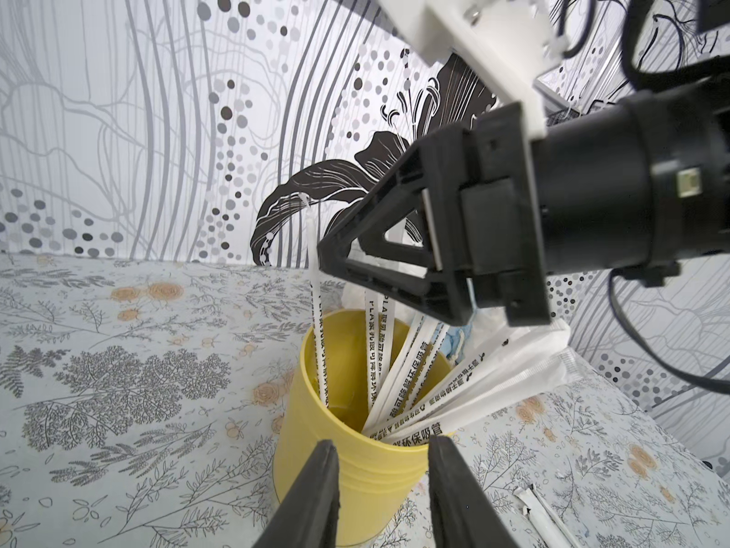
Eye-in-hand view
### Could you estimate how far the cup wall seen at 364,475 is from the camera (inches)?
6.8 inches

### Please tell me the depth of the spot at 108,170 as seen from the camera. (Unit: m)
0.421 meters

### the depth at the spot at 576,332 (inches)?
28.4 inches

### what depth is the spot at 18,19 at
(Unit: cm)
33.0 centimeters

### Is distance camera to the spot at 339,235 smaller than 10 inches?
yep

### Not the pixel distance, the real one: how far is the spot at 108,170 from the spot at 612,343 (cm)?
95.9 centimeters

